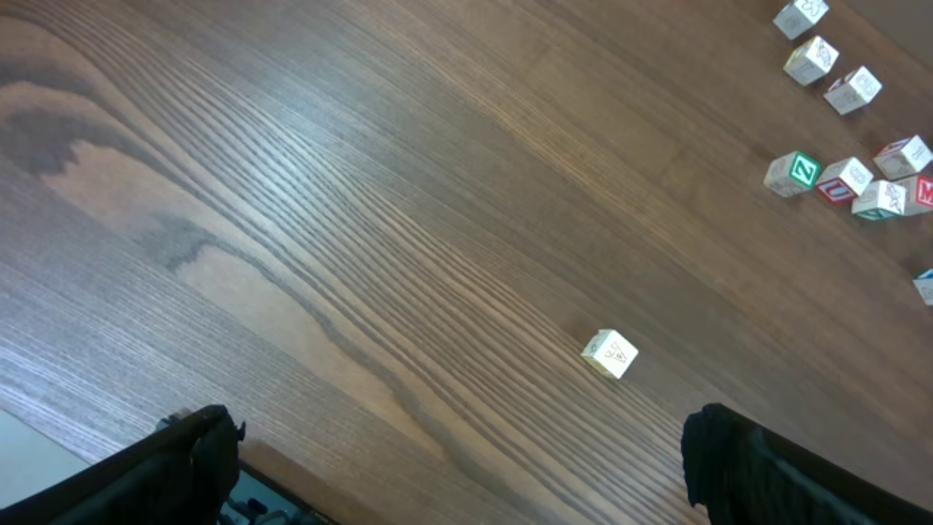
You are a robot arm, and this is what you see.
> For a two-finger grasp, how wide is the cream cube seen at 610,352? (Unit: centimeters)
About 3.5 cm
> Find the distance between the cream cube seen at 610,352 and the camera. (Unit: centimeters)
About 39.4 cm
